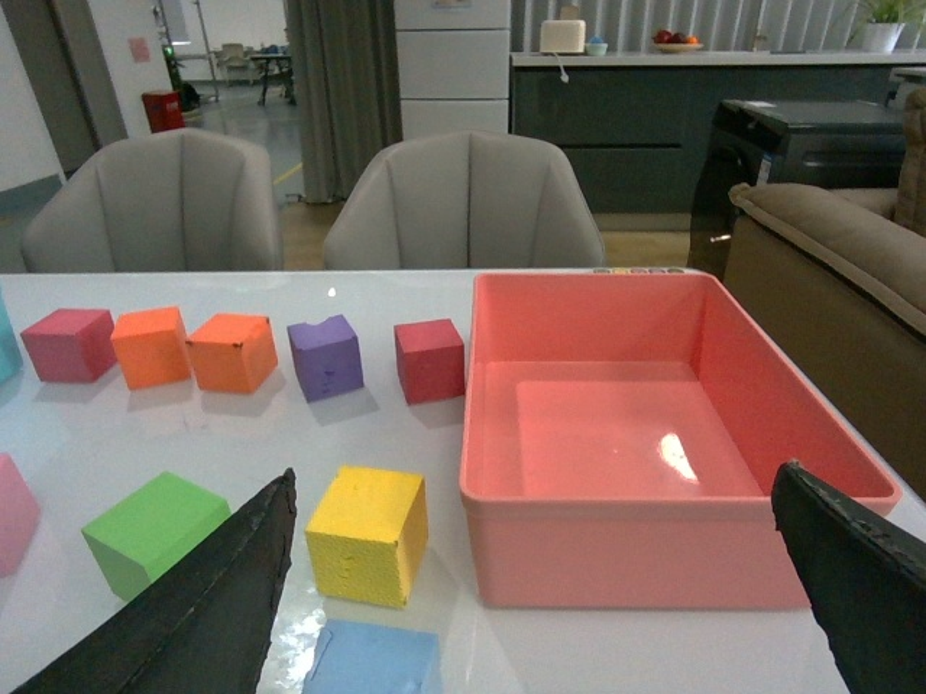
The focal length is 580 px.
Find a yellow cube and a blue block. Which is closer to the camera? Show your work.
Yellow cube: at (368, 527), depth ≈ 35.2 cm
Blue block: at (362, 658), depth ≈ 28.8 cm
Depths: 28.8 < 35.2
Closer to the camera: blue block
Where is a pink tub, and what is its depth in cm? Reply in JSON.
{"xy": [638, 412], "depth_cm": 55.5}
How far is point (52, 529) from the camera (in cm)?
44.0
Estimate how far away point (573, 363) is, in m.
0.633
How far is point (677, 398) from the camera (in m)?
0.575
